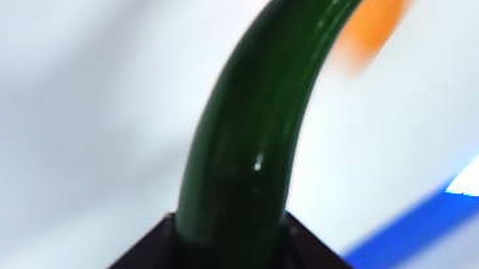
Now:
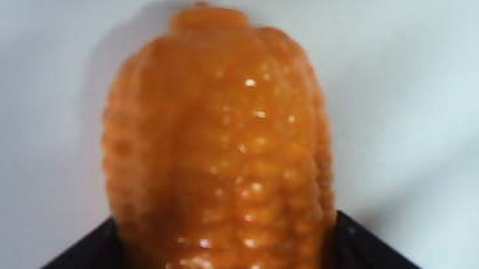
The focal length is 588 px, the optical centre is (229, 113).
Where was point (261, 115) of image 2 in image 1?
out of view
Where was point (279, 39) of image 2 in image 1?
out of view
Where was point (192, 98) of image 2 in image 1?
out of view
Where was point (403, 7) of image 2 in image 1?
out of view
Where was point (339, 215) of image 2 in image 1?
on the gripper
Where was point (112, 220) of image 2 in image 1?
on the gripper
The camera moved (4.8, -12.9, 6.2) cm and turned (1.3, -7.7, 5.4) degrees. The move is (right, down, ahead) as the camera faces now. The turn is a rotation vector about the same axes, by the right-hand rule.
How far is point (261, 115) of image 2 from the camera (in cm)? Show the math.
Same point in image 1: out of view, so can't triangulate
Depth by eye ≈ 11.0 cm
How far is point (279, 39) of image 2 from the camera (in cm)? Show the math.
Same point in image 1: out of view, so can't triangulate
Depth by eye ≈ 12.2 cm
